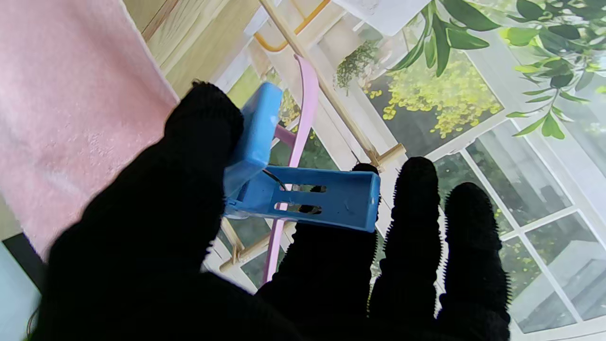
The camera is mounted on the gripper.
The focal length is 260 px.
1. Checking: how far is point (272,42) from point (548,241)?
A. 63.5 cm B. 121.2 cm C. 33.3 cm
A. 63.5 cm
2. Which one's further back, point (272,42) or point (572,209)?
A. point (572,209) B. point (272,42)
B. point (272,42)
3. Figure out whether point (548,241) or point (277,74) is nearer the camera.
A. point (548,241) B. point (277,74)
A. point (548,241)
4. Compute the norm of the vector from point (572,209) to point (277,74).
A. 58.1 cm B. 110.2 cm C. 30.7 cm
A. 58.1 cm
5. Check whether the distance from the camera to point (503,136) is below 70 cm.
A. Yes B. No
A. Yes
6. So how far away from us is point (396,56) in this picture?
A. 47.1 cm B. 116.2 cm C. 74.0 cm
A. 47.1 cm
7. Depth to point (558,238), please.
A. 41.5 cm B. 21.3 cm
A. 41.5 cm
